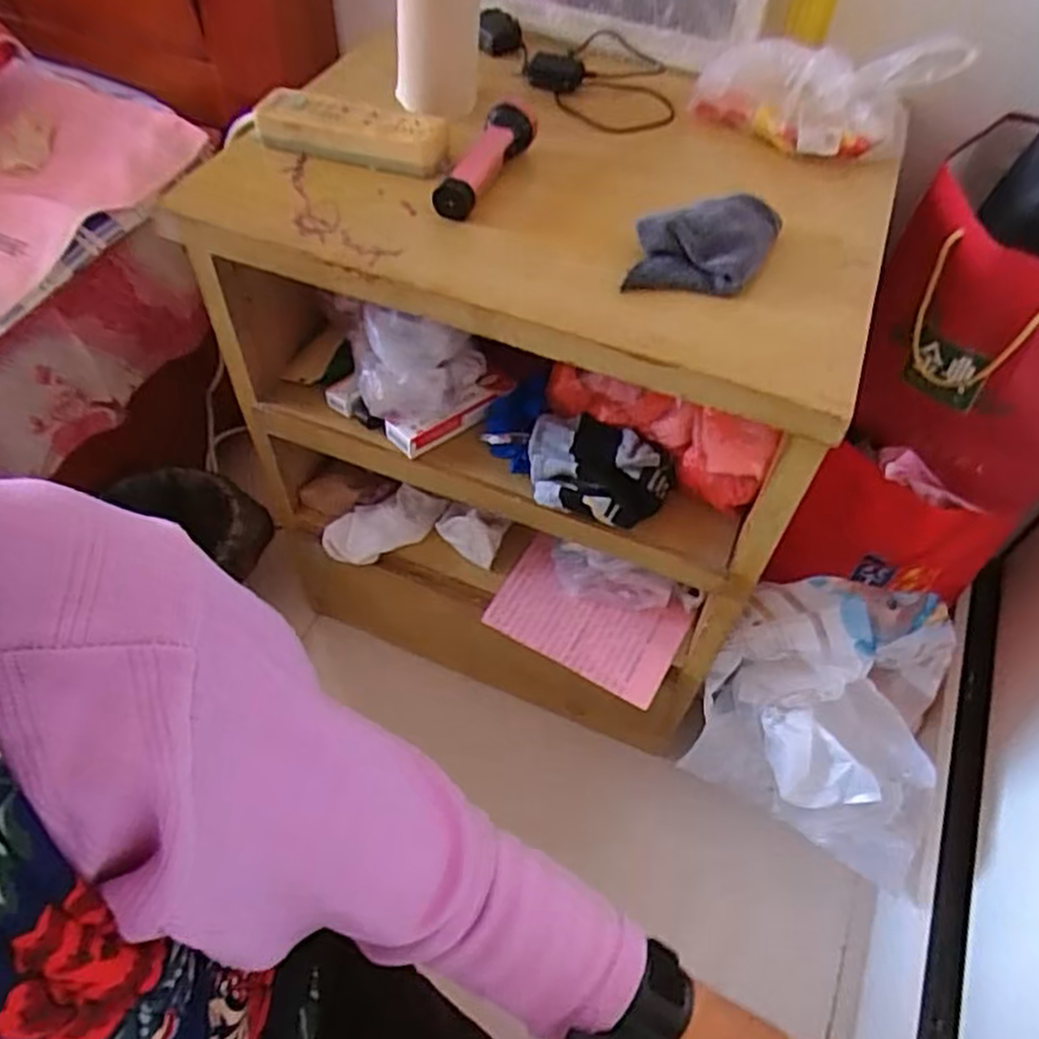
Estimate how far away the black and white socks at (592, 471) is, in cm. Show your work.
Opposite edges: (527, 443), (671, 488)
Real span ≈ 14.0 cm
Span in the image = sqrt((671 - 527)^2 + (488 - 443)^2) = 151 px
Focal length ≈ 770 px
Depth = focal length * real span / span in the image = 770 * 14.0 / 151 = 71.4 cm
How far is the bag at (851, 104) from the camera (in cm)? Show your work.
Opposite edges: (702, 72), (965, 70)
Real span ≈ 23.0 cm
Span in the image = sqrt((965 - 702)^2 + (72 - 70)^2) = 263 px
Depth = focal length * real span / span in the image = 770 * 23.0 / 263 = 67.3 cm
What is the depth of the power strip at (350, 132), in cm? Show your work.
Opposite edges: (254, 110), (448, 151)
Real span ≈ 16.7 cm
Span in the image = sqrt((448 - 254)^2 + (151 - 110)^2) = 198 px
Depth = focal length * real span / span in the image = 770 * 16.7 / 198 = 64.9 cm
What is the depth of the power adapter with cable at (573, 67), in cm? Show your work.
Opposite edges: (494, 7), (663, 128)
Real span ≈ 20.5 cm
Span in the image = sqrt((663 - 494)^2 + (128 - 7)^2) = 208 px
Depth = focal length * real span / span in the image = 770 * 20.5 / 208 = 75.9 cm
